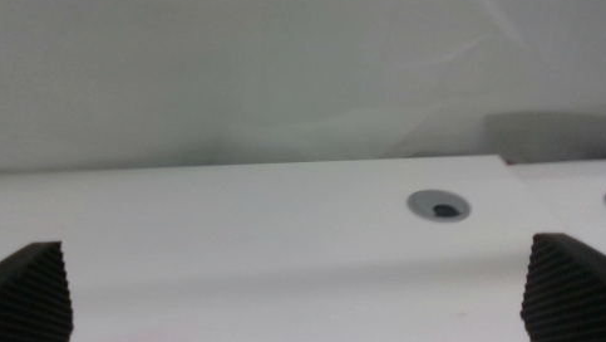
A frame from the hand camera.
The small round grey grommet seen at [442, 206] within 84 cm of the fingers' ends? Yes.
